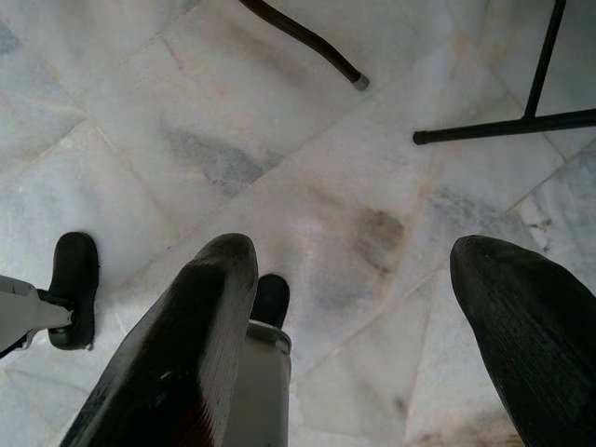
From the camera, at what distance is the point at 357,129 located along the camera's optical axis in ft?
2.154

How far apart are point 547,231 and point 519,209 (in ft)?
0.218

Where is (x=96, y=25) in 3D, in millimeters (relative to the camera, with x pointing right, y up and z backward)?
(-358, 345, -663)

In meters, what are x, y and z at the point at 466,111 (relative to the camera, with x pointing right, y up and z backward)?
(0.295, 0.193, -0.662)

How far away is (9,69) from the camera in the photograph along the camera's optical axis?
656 mm

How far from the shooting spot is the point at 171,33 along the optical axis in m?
0.663

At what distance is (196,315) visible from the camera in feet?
0.202

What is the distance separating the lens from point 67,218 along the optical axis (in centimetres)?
64.2

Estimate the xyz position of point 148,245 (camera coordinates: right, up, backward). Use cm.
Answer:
(-25.5, -4.2, -63.9)

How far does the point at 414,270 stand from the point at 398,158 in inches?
7.68

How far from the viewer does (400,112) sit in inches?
26.00

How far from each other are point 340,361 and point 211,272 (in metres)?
0.621

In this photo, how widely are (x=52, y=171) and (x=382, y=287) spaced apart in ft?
1.966

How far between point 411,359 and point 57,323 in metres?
0.563

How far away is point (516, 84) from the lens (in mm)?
667

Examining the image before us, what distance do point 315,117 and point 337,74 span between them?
89 millimetres

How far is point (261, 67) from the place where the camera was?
660 millimetres

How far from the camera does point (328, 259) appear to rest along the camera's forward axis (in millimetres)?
648
